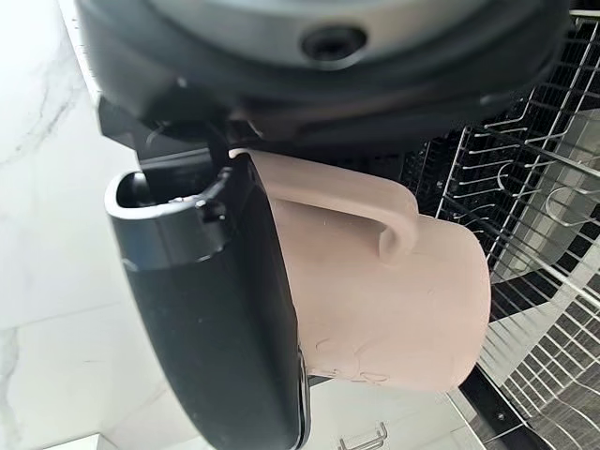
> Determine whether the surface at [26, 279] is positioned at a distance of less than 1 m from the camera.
yes
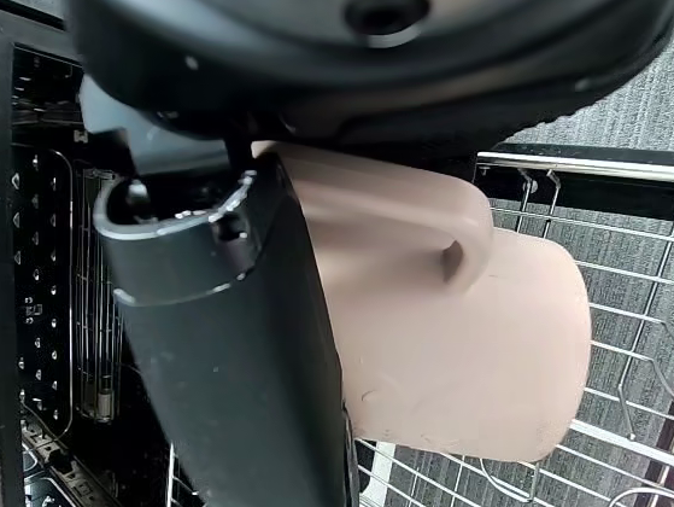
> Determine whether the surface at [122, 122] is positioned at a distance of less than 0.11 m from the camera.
yes
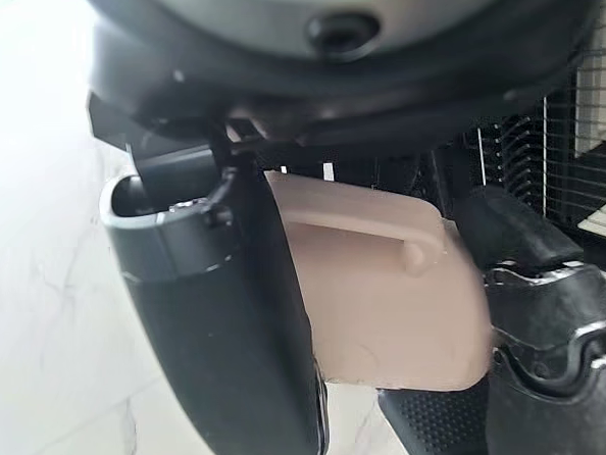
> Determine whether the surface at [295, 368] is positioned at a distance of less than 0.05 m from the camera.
no
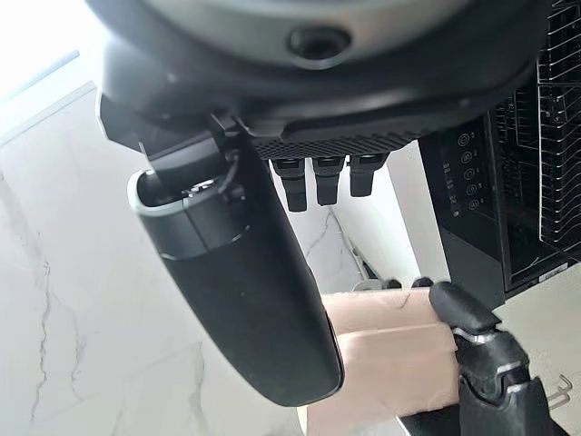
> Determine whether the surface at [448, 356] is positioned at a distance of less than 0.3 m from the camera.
yes
